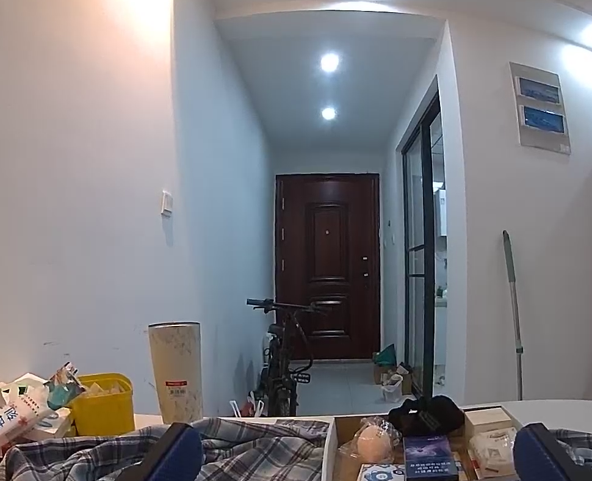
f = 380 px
Q1. the surface at (99, 234) or the surface at (401, 213) nearer to camera
Reply in plain English.
A1. It looks like the surface at (99, 234) is nearer.

Q2. the surface at (384, 307) or the surface at (233, 332) nearer to camera
Reply in plain English.
A2. It looks like the surface at (233, 332) is nearer.

Q3. the surface at (458, 27) or the surface at (243, 231) nearer to camera
Reply in plain English.
A3. It looks like the surface at (458, 27) is nearer.

Q4. Guess how far the surface at (468, 318) is from the lens. In m, please. Reply in plain English.
A4. 1.50 m.

